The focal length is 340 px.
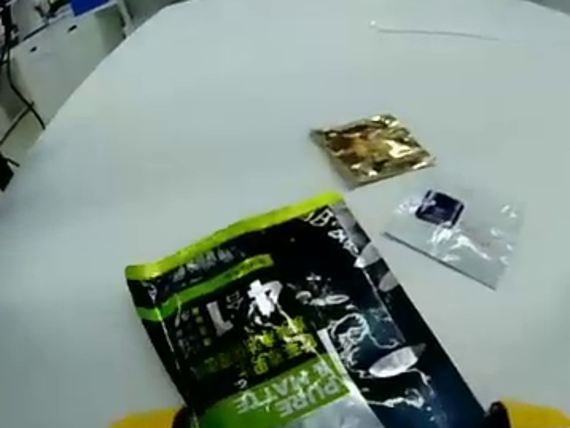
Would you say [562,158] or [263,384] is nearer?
[263,384]

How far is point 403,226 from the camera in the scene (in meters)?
0.165

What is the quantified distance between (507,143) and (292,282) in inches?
7.51

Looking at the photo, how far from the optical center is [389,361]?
0.114m

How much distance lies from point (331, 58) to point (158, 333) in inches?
12.17

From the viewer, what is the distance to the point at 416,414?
0.100m

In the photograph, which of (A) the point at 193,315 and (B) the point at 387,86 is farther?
(B) the point at 387,86

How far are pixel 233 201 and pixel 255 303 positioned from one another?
0.252 feet

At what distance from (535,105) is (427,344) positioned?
0.275 m

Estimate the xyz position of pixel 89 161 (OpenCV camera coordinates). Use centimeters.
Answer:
(-17.3, -5.0, 26.0)

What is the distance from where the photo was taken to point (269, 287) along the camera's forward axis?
0.140 meters

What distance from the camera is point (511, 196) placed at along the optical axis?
0.563ft

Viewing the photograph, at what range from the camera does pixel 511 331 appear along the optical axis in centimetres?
11.7

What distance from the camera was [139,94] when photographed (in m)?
0.340

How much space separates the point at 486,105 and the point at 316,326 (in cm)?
24.5

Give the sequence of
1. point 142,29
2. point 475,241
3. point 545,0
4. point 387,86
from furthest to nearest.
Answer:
point 545,0 → point 142,29 → point 387,86 → point 475,241

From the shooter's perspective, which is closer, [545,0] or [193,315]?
[193,315]

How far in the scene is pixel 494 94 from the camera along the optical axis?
26.0cm

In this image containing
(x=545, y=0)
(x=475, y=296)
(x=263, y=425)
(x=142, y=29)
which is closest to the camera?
(x=263, y=425)

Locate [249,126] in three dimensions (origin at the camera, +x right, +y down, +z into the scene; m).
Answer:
(-0.028, -0.066, 0.250)

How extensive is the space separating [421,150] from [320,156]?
66 millimetres

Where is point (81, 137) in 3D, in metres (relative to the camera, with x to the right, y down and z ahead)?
(-0.212, -0.084, 0.299)

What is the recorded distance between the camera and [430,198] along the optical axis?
177 millimetres
